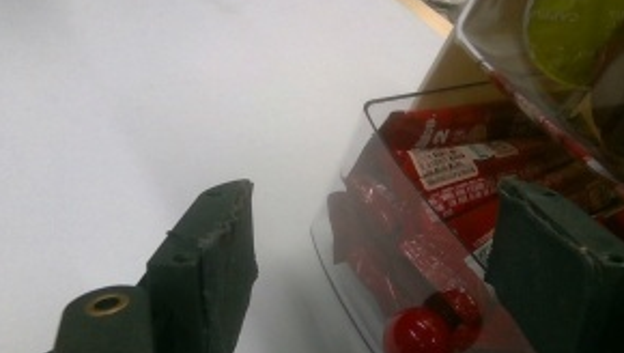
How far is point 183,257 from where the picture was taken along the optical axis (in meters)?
0.071

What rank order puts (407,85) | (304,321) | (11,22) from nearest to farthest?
(304,321) → (11,22) → (407,85)

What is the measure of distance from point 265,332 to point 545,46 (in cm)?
12.8

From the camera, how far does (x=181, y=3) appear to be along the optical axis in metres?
0.312

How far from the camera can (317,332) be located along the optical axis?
0.173 m

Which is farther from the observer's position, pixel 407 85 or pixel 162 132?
pixel 407 85

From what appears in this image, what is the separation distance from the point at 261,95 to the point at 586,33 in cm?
18.0

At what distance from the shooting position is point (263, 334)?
0.167 m

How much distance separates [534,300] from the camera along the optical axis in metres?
0.080

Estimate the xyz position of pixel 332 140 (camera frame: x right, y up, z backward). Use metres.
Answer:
(0.011, 0.019, -0.256)

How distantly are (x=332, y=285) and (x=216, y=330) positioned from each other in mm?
119

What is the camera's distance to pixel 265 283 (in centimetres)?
18.2

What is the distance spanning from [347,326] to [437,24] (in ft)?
1.116

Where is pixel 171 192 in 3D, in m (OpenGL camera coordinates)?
(-0.059, -0.007, -0.200)

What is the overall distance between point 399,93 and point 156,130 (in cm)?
16.3

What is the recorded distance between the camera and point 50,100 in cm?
21.7

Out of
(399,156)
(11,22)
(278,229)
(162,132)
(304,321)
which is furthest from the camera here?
(11,22)

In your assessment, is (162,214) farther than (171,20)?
No

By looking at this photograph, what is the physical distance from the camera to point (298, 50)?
1.026ft

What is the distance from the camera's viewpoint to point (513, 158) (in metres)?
0.160

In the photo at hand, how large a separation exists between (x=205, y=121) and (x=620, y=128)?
18.4 centimetres

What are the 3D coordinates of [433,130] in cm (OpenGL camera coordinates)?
(4.1, 1.5, -15.5)
